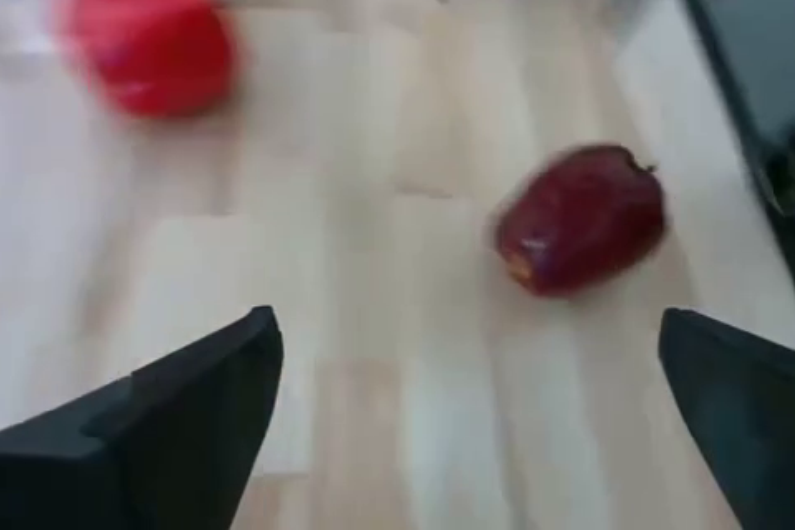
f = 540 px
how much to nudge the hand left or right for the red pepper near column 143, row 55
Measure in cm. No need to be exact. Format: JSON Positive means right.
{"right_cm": -15}
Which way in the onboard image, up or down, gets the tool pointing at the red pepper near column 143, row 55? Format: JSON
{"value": "up"}
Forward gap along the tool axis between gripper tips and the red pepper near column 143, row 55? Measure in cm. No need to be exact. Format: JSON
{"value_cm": 18}
